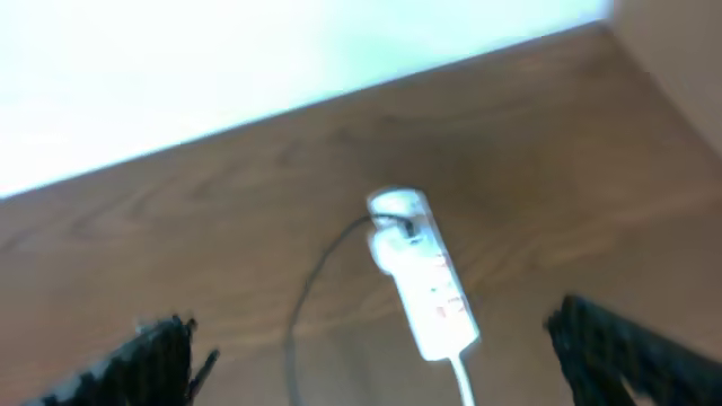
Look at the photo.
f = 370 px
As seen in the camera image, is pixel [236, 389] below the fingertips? yes
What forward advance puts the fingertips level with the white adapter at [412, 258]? 10.9 in
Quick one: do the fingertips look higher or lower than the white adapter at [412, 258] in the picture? lower
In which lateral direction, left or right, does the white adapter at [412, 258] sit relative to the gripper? right
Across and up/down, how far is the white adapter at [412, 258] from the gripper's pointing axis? right 2.3 in and down 6.3 in
